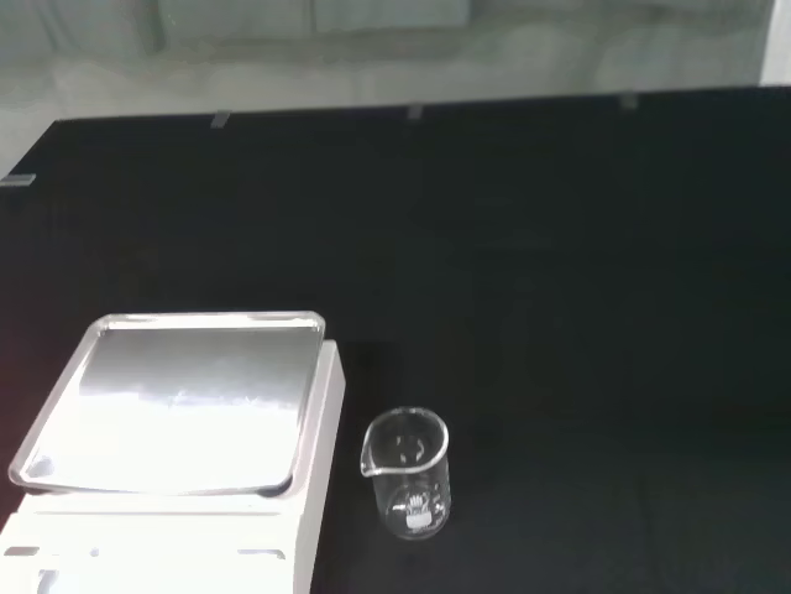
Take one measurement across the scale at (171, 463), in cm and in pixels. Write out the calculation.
Physical span ≈ 20.3 cm
Opposite edges: (17, 452), (331, 452)
Span in the image = 331 - 17 = 314 px
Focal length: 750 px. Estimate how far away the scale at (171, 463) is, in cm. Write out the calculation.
Depth = focal length × physical span / span in the image = 750 × 20.3 / 314 = 48.5 cm
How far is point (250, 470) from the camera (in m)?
0.467
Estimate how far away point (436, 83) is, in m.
1.072
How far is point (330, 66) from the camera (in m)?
1.078
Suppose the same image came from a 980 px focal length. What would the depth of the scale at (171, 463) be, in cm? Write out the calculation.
Depth = focal length × physical span / span in the image = 980 × 20.3 / 314 = 63.4 cm
